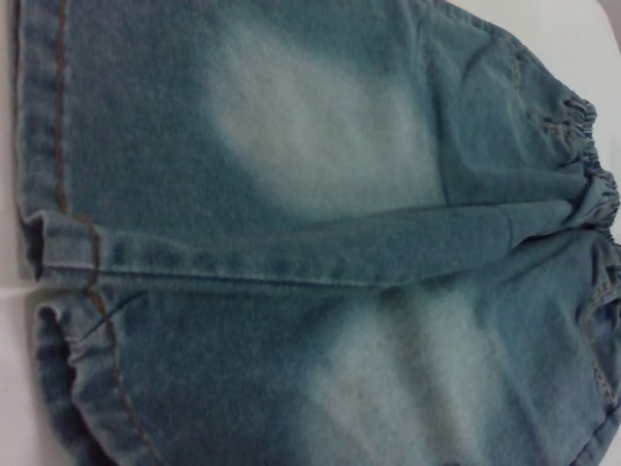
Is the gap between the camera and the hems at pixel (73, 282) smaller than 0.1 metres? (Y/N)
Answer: N
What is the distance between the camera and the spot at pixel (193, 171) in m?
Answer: 0.248 metres
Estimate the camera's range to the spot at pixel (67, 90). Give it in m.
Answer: 0.218 metres
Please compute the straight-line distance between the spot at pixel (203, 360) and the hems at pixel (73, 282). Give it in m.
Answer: 0.060 metres
